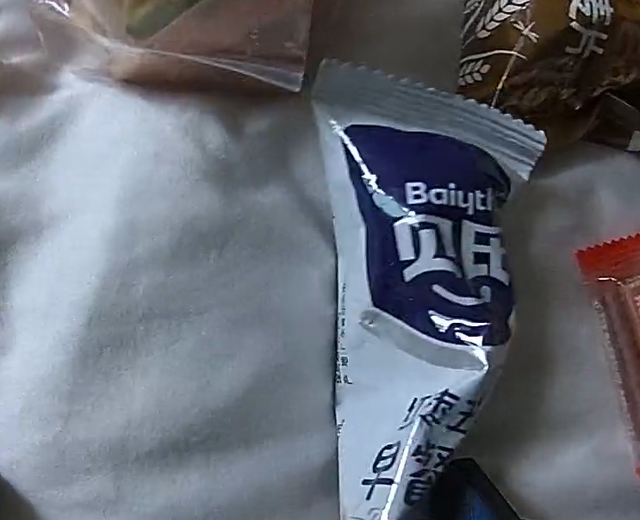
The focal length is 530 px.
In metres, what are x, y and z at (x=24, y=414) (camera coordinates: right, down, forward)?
(-0.061, 0.032, 0.094)

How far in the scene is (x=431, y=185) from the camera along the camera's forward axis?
0.103 meters

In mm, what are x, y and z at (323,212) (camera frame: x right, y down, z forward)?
(1, -11, 117)

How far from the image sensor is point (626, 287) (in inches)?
5.08

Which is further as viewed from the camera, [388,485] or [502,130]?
[502,130]

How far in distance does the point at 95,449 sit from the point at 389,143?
3.45 inches

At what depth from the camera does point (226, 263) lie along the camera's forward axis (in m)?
0.111

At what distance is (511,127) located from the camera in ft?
0.367

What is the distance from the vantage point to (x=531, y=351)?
0.122 metres

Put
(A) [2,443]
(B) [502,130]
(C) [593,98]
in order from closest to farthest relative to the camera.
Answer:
(A) [2,443] → (B) [502,130] → (C) [593,98]

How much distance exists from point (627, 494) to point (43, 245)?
0.525 ft

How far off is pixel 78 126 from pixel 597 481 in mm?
158

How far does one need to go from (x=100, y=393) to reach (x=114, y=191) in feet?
0.150

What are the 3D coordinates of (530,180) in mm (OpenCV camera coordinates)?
(57, -22, 134)

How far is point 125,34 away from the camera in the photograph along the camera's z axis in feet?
0.337

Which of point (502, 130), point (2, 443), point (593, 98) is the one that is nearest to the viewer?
point (2, 443)

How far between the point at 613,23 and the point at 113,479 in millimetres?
168

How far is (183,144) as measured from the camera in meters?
0.118

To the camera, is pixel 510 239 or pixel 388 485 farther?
pixel 510 239

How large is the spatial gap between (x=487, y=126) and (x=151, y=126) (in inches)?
3.05

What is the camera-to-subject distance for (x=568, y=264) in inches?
5.11

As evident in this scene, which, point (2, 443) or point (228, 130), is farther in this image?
point (228, 130)

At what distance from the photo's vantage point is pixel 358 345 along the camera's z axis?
101mm
